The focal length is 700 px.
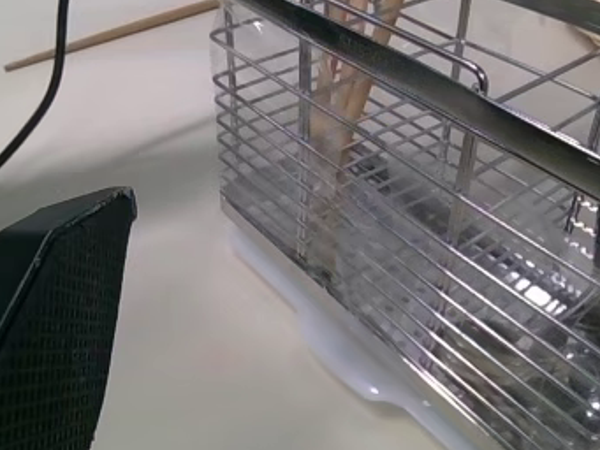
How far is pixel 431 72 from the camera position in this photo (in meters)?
0.175

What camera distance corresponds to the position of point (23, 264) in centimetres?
7.0

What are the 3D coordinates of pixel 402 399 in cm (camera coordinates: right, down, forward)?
(3.9, 6.6, 27.0)

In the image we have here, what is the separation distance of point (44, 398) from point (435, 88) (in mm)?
132

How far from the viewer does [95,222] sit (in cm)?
8.6

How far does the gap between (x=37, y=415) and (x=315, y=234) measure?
216 millimetres

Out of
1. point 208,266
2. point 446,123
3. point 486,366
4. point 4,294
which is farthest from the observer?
point 208,266

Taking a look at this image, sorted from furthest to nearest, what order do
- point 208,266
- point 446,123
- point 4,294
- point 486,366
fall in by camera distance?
point 208,266, point 486,366, point 446,123, point 4,294

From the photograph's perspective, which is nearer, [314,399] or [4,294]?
[4,294]

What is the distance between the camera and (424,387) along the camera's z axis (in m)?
0.254

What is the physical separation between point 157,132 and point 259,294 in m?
0.143

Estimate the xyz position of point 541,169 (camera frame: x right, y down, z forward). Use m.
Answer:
(0.054, -0.013, 0.159)

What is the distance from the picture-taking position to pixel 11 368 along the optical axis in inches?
2.49

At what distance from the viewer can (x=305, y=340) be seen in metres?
0.300

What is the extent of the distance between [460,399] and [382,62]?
12.6 centimetres

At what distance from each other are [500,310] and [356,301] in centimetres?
7.5

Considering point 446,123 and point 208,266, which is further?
point 208,266

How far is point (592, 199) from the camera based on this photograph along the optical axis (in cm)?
15.0

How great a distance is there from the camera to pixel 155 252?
0.337 metres

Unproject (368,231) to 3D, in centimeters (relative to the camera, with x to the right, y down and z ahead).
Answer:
(2.5, 0.2, 25.5)

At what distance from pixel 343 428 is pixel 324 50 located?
0.145 metres

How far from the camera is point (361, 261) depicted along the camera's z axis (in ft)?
0.872

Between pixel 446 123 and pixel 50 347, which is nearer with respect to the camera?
pixel 50 347
